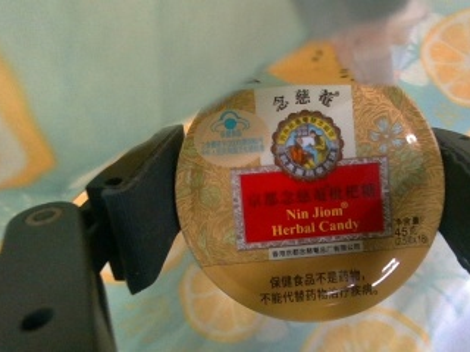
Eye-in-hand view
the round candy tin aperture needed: 6.2 cm
